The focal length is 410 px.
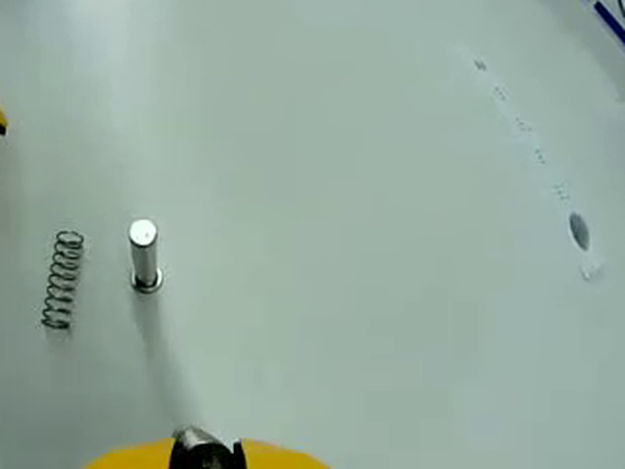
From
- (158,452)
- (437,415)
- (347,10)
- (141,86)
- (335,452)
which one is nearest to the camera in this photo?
(158,452)

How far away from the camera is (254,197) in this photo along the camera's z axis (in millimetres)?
248

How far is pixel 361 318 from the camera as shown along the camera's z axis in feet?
0.777

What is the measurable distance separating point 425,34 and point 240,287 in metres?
0.368

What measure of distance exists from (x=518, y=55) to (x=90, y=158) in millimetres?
563

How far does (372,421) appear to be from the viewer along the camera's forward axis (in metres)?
0.212

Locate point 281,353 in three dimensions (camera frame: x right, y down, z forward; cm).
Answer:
(-1.5, 6.3, 21.2)

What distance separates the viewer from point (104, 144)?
0.229m

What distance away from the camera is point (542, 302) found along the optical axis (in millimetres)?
299

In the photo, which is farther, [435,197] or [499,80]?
[499,80]

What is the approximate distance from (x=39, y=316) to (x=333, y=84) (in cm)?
27.1

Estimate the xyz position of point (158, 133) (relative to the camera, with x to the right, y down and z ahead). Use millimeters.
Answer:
(-97, -67, 246)

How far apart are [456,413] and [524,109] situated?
13.97 inches

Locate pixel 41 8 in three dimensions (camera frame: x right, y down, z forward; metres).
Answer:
(-0.228, -0.212, 0.270)

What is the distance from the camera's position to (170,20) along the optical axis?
30.1cm

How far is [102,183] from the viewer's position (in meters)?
0.218

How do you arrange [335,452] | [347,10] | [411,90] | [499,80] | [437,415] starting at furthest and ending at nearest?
[499,80], [347,10], [411,90], [437,415], [335,452]

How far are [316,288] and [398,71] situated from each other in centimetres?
23.7

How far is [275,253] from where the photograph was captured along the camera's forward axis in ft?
0.773

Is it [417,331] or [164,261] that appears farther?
[417,331]

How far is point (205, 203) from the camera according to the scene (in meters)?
0.235

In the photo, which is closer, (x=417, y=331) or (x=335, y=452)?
(x=335, y=452)

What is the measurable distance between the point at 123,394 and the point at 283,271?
110 mm
